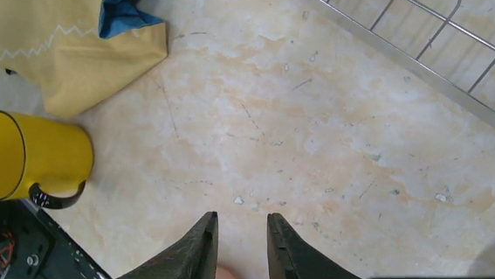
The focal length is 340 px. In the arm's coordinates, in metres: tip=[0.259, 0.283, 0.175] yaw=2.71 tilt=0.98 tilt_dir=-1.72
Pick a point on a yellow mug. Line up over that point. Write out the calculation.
Yellow mug: pixel (33, 157)
Where the gripper would land: (313, 203)
Error right in the image ≈ -0.248 m
Error up in the image ≈ 0.039 m
Image right, in the arm's axes = (cos(yaw), sin(yaw)) = (cos(2.71), sin(2.71)) = (-0.908, 0.418)
Image up, in the arm's axes = (-sin(yaw), cos(yaw)) = (-0.418, -0.908)
Move = error right · image right + error up · image up = -0.248 · (-0.908, 0.418) + 0.039 · (-0.418, -0.908) = (0.209, -0.139) m
Goal = tip + move = (0.259, 0.283) + (0.209, -0.139) = (0.468, 0.144) m
Length of the move = √(0.209² + (-0.139)²) = 0.251 m
Already lined up (within 0.02 m)? 0.251 ≥ 0.02, so no
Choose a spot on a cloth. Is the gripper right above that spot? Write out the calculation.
Cloth: pixel (58, 22)
Where the gripper would land: (313, 203)
Error right in the image ≈ -0.307 m
Error up in the image ≈ 0.210 m
Image right, in the arm's axes = (cos(yaw), sin(yaw)) = (cos(2.71), sin(2.71)) = (-0.908, 0.418)
Image up, in the arm's axes = (-sin(yaw), cos(yaw)) = (-0.418, -0.908)
Move = error right · image right + error up · image up = -0.307 · (-0.908, 0.418) + 0.210 · (-0.418, -0.908) = (0.191, -0.319) m
Goal = tip + move = (0.259, 0.283) + (0.191, -0.319) = (0.450, -0.036) m
Length of the move = √(0.191² + (-0.319)²) = 0.372 m
Lined up (within 0.02 m)? 0.372 ≥ 0.02, so no
